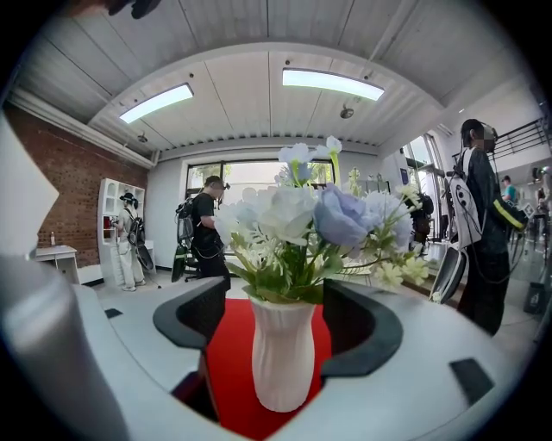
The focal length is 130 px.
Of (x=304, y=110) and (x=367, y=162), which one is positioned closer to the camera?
(x=304, y=110)

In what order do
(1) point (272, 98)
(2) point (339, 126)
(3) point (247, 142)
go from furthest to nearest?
(3) point (247, 142) → (2) point (339, 126) → (1) point (272, 98)

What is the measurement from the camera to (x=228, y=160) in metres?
2.931

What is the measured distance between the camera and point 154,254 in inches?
96.53

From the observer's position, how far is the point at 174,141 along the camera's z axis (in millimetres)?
2265

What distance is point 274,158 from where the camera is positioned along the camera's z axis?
296.2 cm

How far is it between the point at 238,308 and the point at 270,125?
2717 millimetres

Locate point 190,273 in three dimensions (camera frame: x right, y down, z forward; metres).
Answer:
(-1.855, 1.271, 2.485)

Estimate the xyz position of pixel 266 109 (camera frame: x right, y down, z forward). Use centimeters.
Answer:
(-11.9, -173.9, 176.7)

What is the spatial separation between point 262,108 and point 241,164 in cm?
146.9

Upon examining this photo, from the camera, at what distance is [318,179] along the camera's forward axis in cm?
296.5

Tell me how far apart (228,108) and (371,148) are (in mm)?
3280

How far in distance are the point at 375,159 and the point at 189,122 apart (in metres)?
4.212

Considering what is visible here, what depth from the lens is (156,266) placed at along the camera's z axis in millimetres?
2487

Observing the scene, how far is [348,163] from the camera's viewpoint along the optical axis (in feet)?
8.697

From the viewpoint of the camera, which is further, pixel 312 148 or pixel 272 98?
pixel 312 148

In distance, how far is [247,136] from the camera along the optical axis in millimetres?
2495

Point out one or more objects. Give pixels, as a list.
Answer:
- vase (280, 363)
